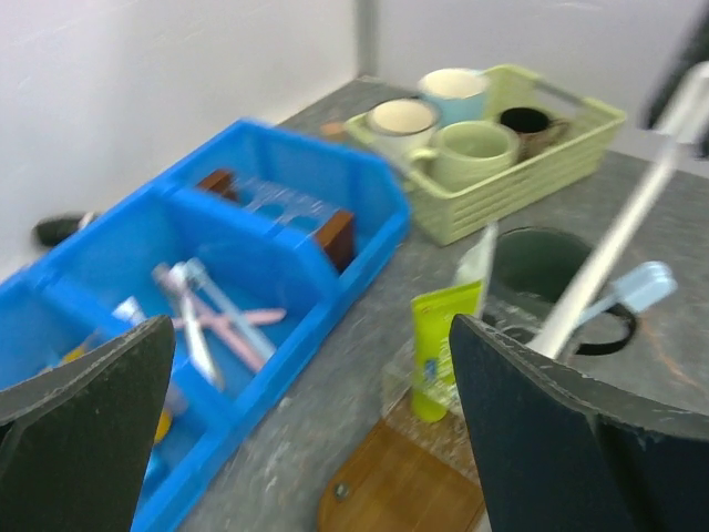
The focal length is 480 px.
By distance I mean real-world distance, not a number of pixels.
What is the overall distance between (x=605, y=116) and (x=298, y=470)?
1.858 ft

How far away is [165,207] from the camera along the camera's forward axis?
1.644ft

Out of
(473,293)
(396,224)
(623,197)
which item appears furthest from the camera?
(623,197)

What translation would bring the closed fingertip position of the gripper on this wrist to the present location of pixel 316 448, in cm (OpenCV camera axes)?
(-2.0, 13.7, 25.9)

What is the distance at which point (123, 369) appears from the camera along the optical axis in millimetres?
105

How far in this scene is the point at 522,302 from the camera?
371mm

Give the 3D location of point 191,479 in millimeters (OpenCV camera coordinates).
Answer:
(-119, 155, 339)

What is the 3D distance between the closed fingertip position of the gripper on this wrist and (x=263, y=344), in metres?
0.325

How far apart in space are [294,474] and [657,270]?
302 millimetres

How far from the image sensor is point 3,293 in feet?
1.274

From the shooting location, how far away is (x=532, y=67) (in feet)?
2.509

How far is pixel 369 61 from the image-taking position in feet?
3.069

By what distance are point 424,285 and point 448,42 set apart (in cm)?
50.0

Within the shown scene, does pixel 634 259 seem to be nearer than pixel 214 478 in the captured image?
No

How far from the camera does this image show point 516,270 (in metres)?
0.453

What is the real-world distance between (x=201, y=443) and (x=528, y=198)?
0.476 m

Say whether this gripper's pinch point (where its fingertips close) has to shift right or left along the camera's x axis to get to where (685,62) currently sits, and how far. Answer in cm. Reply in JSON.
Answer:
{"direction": "right", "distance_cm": 12.9}

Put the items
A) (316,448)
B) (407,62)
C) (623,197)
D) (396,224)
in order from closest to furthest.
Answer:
(316,448), (396,224), (623,197), (407,62)

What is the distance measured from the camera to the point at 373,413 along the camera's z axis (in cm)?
43.0

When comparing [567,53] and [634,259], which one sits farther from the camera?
[567,53]

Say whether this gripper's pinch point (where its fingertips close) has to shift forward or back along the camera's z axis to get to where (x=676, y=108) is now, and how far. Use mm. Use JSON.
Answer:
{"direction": "forward", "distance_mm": 32}

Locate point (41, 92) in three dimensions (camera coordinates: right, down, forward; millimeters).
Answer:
(-361, -200, 523)

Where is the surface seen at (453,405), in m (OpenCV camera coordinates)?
(0.065, 0.092, 0.322)

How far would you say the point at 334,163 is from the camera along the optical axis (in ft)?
1.780

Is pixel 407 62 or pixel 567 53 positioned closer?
pixel 567 53

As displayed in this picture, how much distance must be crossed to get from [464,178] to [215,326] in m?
0.324

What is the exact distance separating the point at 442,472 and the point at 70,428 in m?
0.335
